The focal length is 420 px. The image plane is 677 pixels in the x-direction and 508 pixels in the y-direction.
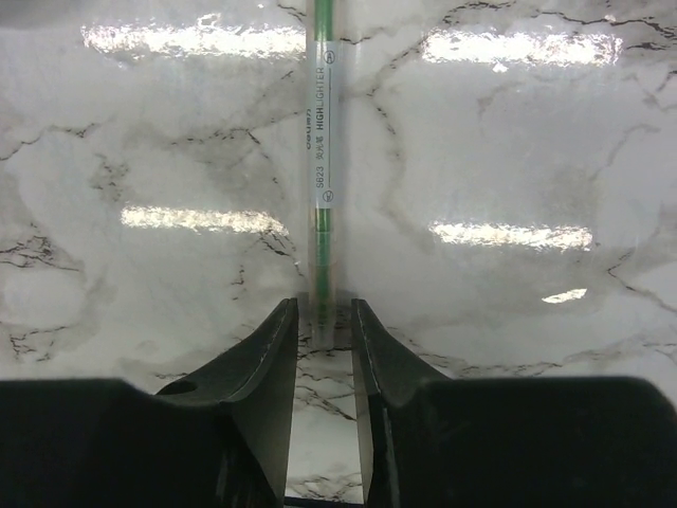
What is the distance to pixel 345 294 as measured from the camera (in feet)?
0.499

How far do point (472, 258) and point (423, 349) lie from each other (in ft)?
0.130

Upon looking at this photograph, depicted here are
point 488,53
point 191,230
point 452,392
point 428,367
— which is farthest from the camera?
point 191,230

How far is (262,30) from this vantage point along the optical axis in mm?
124

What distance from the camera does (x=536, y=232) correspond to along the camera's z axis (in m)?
0.139

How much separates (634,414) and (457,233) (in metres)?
0.112

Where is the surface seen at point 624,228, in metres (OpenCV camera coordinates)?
(0.094, -0.009, 0.136)

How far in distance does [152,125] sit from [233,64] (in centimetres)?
3.4

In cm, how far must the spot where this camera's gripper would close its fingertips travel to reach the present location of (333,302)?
0.5

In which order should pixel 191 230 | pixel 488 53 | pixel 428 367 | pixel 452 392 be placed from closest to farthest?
pixel 452 392
pixel 428 367
pixel 488 53
pixel 191 230

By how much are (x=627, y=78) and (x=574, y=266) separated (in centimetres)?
6.0

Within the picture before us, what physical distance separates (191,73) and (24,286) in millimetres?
108

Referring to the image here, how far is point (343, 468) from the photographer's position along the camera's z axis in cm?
18.0

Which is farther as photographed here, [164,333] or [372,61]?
[164,333]

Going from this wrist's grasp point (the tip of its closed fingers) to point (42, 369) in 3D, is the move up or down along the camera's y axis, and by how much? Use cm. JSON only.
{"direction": "down", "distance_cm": 2.9}

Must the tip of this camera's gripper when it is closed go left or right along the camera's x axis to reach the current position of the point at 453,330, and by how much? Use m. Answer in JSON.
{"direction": "right", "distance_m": 0.047}

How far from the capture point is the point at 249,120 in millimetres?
134

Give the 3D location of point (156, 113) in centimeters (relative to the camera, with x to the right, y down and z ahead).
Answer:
(-6.1, -4.7, 13.5)

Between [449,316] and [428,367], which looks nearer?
[428,367]

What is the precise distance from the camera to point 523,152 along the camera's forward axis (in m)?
0.131

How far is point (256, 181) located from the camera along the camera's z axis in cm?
14.0

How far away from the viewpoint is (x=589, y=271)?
14.2 centimetres

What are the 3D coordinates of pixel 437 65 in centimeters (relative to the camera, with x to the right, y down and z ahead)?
(2.9, -5.7, 12.4)

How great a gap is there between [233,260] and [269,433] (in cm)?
7.5

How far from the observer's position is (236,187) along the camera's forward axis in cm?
14.2

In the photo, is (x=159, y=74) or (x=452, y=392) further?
(x=159, y=74)

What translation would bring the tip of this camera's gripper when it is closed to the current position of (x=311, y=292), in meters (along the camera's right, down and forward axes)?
(-0.005, -0.006, 0.003)
